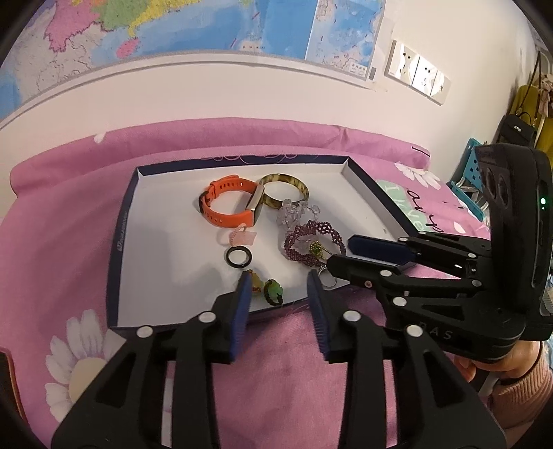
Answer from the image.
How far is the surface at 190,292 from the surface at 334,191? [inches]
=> roughly 8.5 in
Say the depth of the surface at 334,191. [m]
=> Close to 0.277 m.
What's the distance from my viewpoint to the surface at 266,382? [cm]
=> 11.2 cm or so.
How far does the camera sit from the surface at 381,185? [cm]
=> Around 31.0 cm.
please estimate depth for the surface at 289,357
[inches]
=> Its depth is about 5.0 in.
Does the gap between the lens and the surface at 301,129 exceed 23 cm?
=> yes
